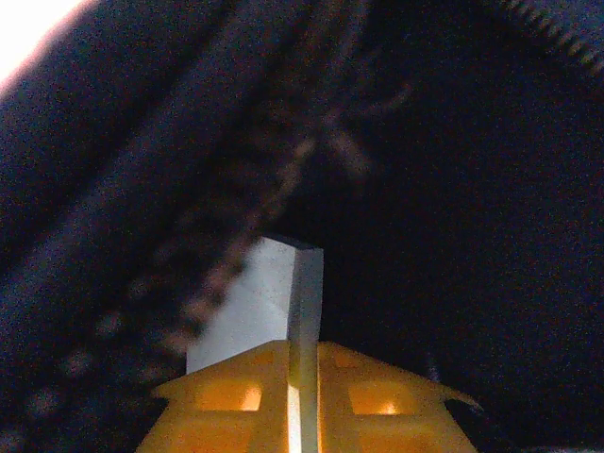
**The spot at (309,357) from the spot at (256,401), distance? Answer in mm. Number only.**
19

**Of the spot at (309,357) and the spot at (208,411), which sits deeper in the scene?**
spot at (309,357)

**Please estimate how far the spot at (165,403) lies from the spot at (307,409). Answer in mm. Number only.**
36

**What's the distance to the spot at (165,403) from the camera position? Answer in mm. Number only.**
62

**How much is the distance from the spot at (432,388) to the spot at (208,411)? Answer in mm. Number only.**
40

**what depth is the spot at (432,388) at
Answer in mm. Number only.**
68

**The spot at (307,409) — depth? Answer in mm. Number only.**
86

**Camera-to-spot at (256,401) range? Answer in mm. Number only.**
72

